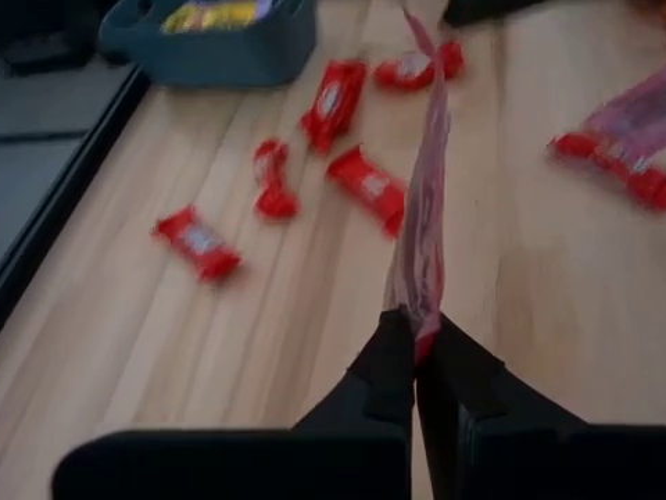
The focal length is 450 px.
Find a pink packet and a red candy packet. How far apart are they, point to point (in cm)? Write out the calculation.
Pink packet: at (647, 118), depth: about 33.3 cm
Red candy packet: at (188, 234), depth: about 35.0 cm
Offset in the image plane: about 36.0 cm
Depth offset = 35.0 - 33.3 = 1.7 cm
Distance = sqrt(offset in the image plane^2 + depth offset^2) = sqrt(36.0^2 + 1.7^2) = 36.0 cm
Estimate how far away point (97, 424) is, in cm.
29.6
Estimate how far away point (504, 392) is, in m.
0.07
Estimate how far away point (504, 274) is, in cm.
29.3
